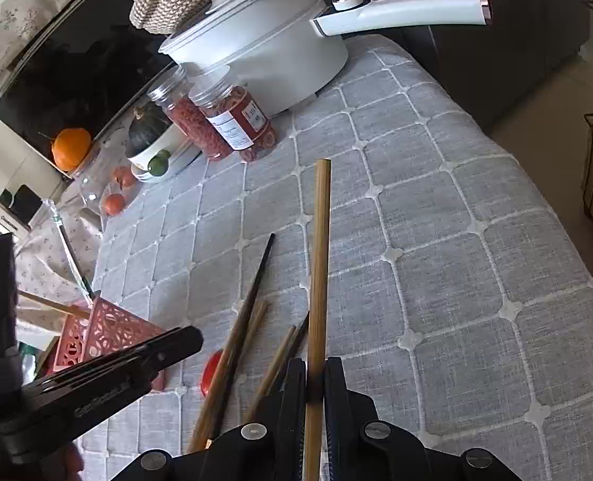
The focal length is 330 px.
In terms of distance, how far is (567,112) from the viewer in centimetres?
54.1

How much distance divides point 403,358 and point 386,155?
0.633ft

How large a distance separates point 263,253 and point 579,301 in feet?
0.888

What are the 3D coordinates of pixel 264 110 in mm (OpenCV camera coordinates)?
(-43, -175, 410)

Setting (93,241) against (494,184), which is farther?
(93,241)

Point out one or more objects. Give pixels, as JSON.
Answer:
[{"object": "wooden chopstick", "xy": [318, 283]}]

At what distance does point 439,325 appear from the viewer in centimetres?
19.5

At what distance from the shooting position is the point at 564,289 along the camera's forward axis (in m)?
0.159

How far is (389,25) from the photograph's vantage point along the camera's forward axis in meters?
0.302

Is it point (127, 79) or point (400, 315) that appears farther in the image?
point (127, 79)

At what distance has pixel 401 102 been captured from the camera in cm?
33.4

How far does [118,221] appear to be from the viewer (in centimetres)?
53.5

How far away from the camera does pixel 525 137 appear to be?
56.1 centimetres

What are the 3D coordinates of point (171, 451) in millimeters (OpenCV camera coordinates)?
(-121, 191, 242)

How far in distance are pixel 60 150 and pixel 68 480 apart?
51.5cm

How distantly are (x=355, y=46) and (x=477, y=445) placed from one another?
0.530m

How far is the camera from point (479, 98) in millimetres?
526

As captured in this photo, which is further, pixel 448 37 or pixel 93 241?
pixel 93 241
